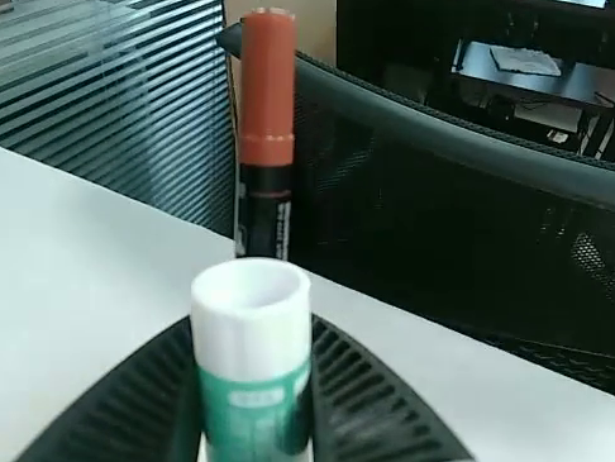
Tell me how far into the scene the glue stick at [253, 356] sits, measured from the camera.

About 10.3 cm

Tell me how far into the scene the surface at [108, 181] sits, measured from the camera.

About 102.3 cm

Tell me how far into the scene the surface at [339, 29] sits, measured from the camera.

About 146.1 cm

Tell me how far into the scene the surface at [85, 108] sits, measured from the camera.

About 92.5 cm

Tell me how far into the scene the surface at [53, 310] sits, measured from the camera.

About 46.3 cm

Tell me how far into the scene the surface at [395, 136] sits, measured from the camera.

About 39.9 cm

